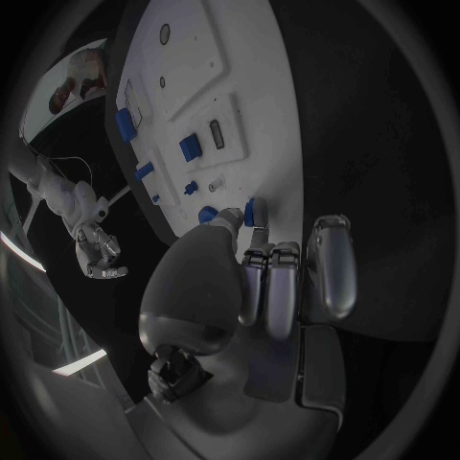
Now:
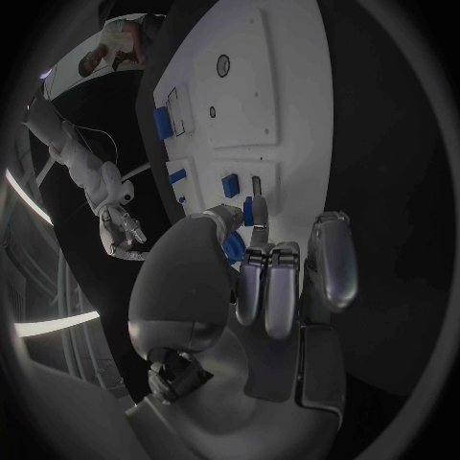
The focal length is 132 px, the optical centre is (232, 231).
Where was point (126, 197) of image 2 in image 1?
[101, 214]
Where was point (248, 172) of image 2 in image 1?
[205, 122]
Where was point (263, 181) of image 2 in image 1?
[221, 121]
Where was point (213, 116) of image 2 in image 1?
[163, 86]
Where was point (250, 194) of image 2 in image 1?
[213, 148]
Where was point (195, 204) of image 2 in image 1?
[168, 197]
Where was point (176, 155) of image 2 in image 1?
[143, 152]
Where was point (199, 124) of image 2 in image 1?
[155, 105]
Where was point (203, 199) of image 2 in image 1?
[174, 187]
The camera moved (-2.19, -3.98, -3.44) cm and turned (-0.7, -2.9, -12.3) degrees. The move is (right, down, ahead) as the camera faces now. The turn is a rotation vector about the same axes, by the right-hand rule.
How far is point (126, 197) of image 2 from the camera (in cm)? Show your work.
Same point in image 1: (101, 214)
Lens distortion: too large to triangulate
Depth by eye: about 30.7 cm
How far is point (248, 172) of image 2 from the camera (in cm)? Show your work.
Same point in image 1: (205, 122)
Lens distortion: too large to triangulate
Depth by eye: about 15.2 cm
